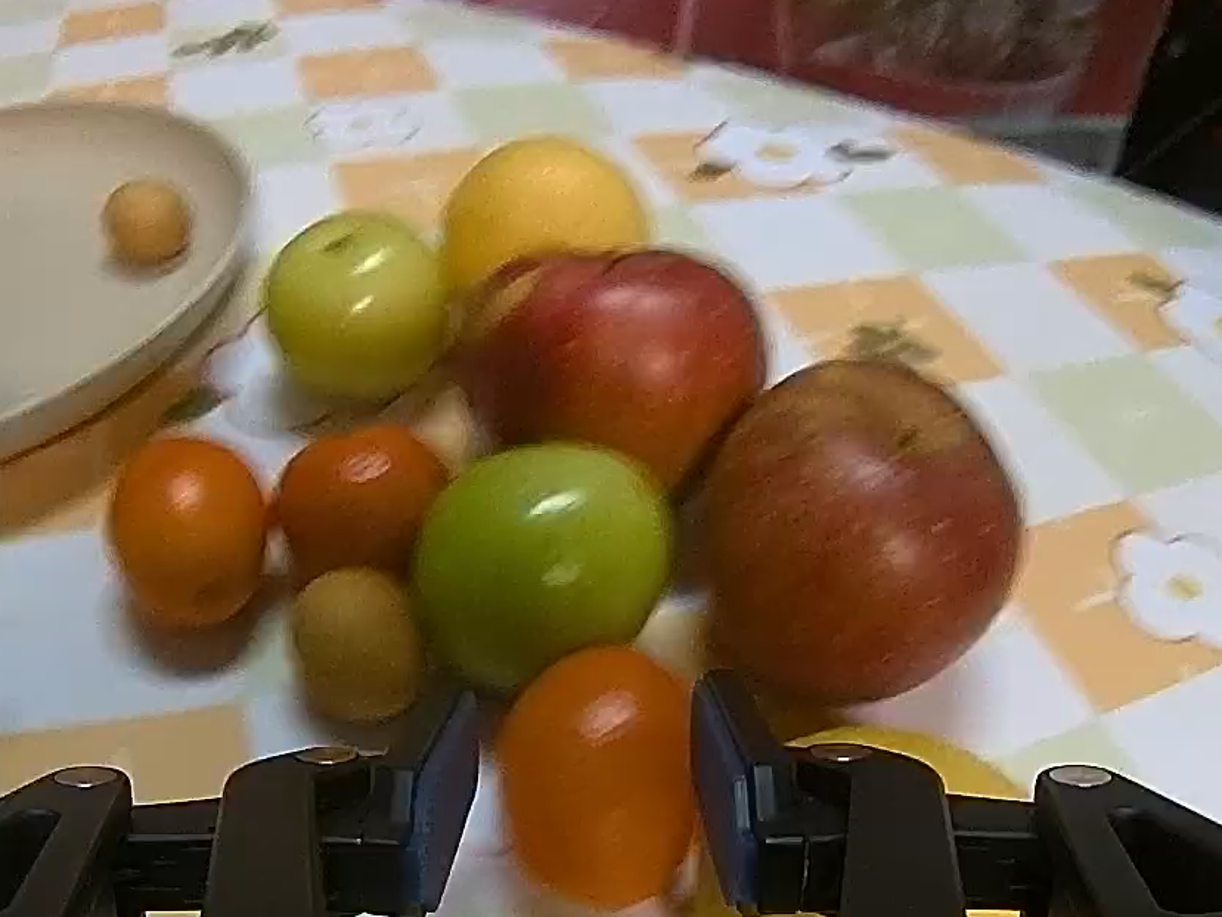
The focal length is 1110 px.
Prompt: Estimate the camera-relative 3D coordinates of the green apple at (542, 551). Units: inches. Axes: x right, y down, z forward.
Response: (-0.3, 0.7, 7.5)

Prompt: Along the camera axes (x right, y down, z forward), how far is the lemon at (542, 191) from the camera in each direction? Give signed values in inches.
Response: (-0.4, -2.4, 10.4)

